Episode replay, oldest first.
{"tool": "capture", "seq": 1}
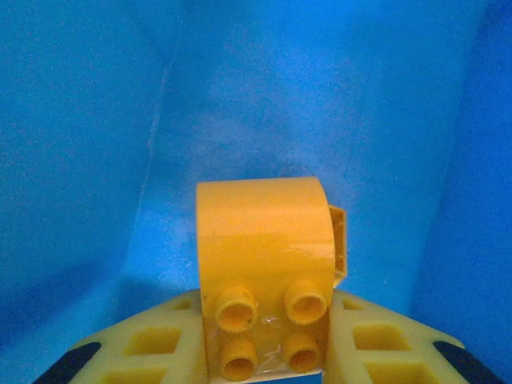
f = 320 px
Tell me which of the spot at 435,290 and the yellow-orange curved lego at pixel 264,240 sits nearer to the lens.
the yellow-orange curved lego at pixel 264,240
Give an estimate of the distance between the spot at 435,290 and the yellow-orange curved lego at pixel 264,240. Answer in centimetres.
approx. 9.4 centimetres
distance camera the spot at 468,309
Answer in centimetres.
approx. 10.7 centimetres
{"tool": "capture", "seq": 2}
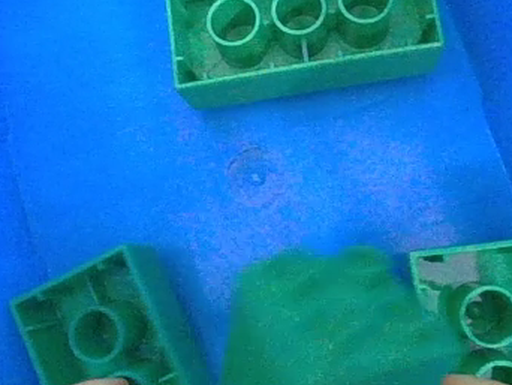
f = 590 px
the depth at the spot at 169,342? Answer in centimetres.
approx. 13.4 centimetres
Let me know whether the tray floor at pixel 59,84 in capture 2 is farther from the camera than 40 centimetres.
no
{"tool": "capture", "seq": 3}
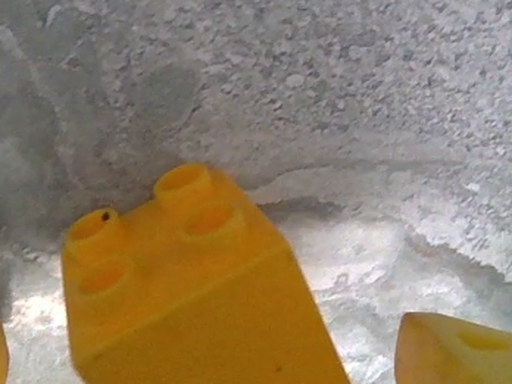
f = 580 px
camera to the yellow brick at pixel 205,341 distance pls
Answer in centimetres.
approx. 7.5 centimetres
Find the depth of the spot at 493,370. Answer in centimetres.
approx. 7.6 centimetres
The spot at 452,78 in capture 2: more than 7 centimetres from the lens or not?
yes
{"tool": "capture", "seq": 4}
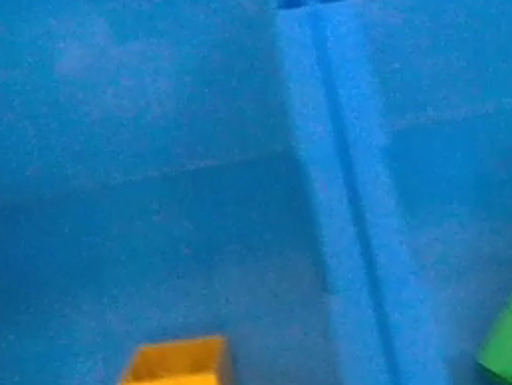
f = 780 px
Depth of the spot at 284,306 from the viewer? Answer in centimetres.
approx. 29.0 centimetres
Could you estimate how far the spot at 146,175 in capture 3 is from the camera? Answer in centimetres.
approx. 10.0 centimetres
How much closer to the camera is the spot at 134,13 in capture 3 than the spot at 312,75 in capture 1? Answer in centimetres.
4.3 centimetres
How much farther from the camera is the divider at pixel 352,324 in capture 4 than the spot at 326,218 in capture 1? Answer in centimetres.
9.8 centimetres
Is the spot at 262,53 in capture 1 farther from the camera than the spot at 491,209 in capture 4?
no
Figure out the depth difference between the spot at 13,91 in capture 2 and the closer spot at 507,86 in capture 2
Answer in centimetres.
approx. 3.3 centimetres
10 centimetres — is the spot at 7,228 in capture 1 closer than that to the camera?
yes
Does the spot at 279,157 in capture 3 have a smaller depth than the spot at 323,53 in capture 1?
yes
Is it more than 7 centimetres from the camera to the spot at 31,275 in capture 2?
yes
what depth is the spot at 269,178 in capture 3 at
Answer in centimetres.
approx. 10.8 centimetres
